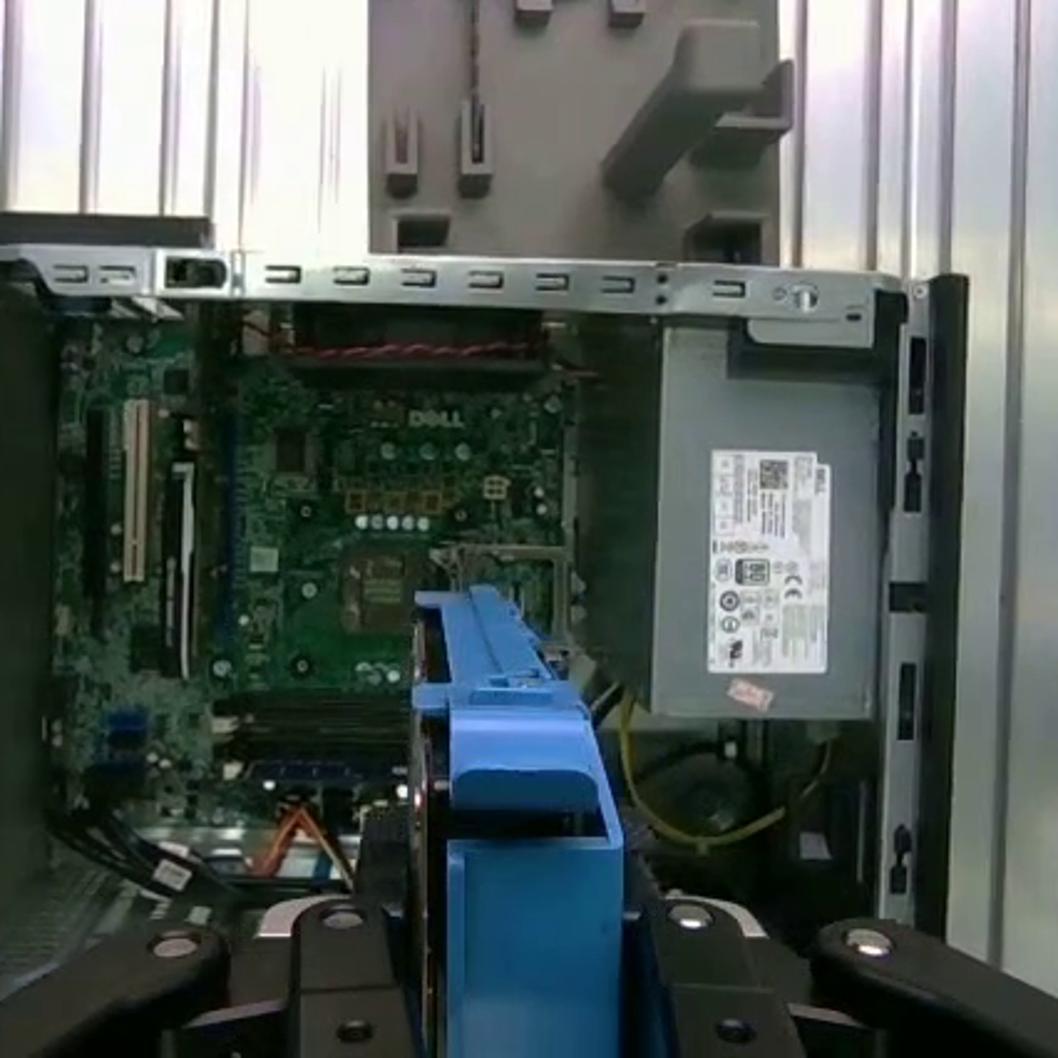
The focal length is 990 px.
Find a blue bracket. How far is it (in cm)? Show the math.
Location: (535, 833)
Opposite edges: (453, 831), (614, 815)
Size in pixels = sqrt((614 - 453)**2 + (831 - 815)**2) = 162 px
Actual size ~ 2.0 cm
Distance from the camera = focal length * actual size / size in pixels = 990 * 2.0 / 162 = 12.2 cm
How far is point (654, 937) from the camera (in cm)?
11.1
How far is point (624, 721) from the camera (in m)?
0.463
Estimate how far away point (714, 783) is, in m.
0.495
